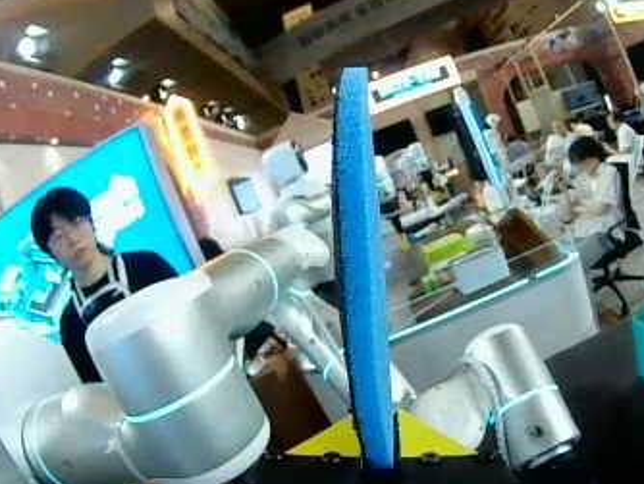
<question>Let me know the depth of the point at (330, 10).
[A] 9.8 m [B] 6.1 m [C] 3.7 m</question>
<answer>[B] 6.1 m</answer>
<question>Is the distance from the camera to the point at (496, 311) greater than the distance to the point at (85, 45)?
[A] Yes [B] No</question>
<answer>[B] No</answer>
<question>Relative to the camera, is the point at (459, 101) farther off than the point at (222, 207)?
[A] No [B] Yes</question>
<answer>[A] No</answer>
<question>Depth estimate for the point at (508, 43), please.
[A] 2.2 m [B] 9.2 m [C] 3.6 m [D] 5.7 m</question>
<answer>[D] 5.7 m</answer>
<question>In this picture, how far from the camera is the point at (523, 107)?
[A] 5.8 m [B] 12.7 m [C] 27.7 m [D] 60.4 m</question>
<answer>[A] 5.8 m</answer>
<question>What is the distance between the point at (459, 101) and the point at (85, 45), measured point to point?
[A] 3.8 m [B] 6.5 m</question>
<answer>[A] 3.8 m</answer>
